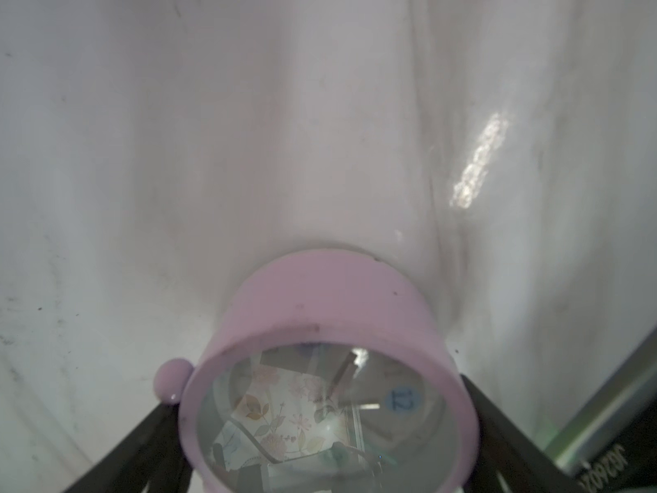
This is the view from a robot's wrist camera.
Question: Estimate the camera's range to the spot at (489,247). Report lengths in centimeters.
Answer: ~9.3 cm

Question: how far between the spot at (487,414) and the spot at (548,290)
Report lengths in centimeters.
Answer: ~4.6 cm

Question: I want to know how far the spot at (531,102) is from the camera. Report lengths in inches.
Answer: ~3.0 in

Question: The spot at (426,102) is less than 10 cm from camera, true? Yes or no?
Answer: Yes

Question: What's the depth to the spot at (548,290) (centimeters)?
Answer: ~9.7 cm

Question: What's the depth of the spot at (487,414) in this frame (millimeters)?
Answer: ~81 mm

